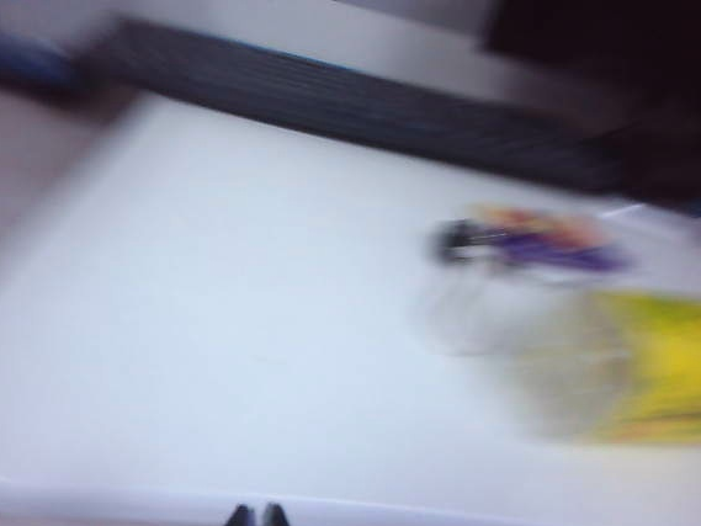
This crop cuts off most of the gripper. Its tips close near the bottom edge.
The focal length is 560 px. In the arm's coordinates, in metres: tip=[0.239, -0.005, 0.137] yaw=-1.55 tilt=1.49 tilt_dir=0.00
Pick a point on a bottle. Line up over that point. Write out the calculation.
Bottle: pixel (603, 371)
Where the gripper would land: below the picture
Offset right in the picture ~ 0.131 m
Offset up in the picture ~ 0.110 m
Picture right, in the arm's axes = (cos(yaw), sin(yaw)) = (cos(-1.55), sin(-1.55)) = (0.021, -1.000)
Picture up, in the arm's axes = (-sin(yaw), cos(yaw)) = (1.000, 0.021)
Move = offset right * picture right + offset up * picture up = 0.131 * (0.021, -1.000) + 0.110 * (1.000, 0.021) = (0.113, -0.129) m
New position = tip + move = (0.239, -0.005) + (0.113, -0.129) = (0.352, -0.134) m
Distance to move = sqrt(0.113**2 + (-0.129)**2) = 0.171 m
Lined up to begin with (within 0.02 m)? 0.171 >= 0.02, so no
